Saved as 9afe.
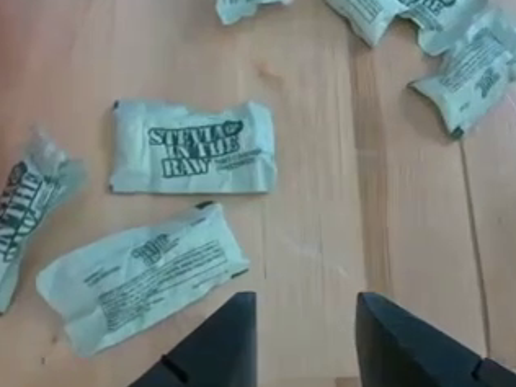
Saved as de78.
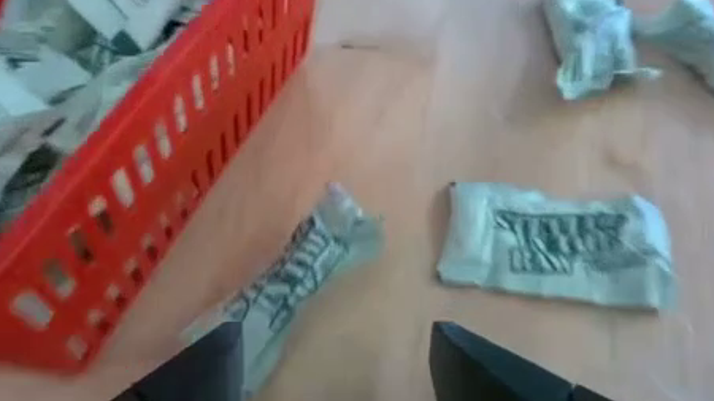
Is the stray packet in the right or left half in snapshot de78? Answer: right
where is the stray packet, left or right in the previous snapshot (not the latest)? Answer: left
